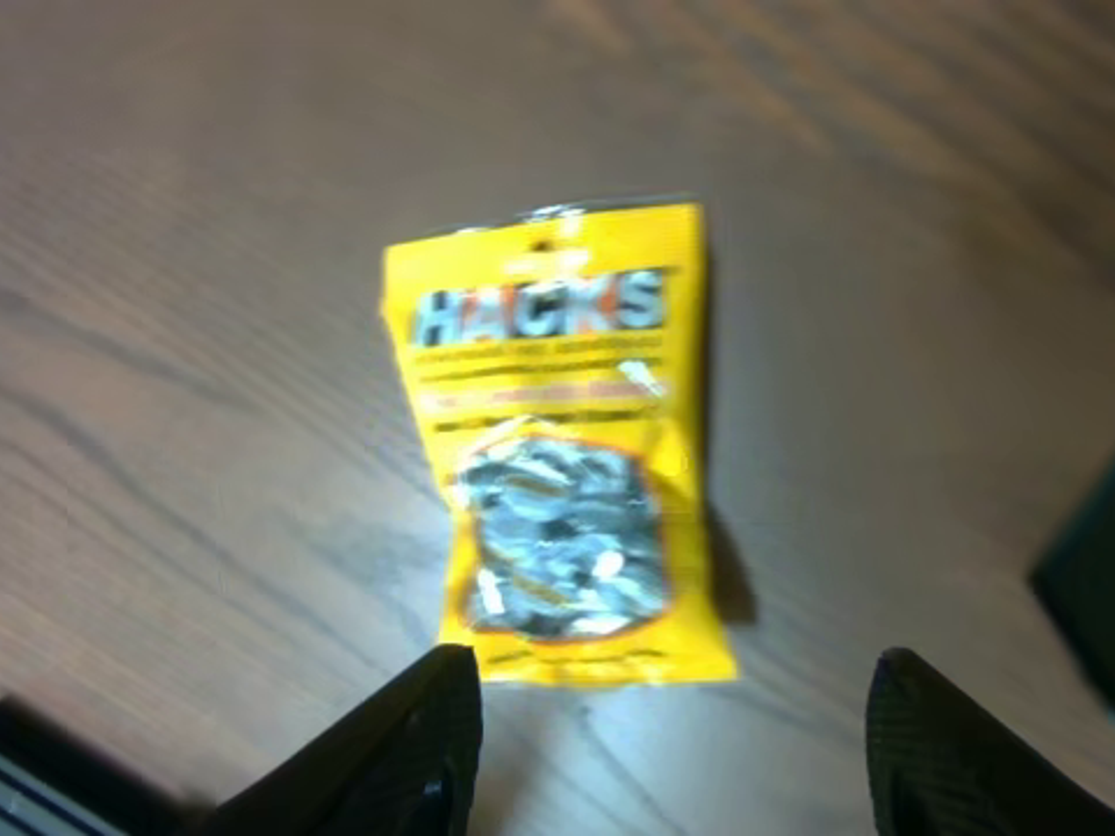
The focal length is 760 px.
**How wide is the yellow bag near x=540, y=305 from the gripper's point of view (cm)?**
Approximately 9.4 cm.

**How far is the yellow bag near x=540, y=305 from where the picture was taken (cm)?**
25.1 cm.

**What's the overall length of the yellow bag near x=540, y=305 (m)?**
Probably 0.165 m.

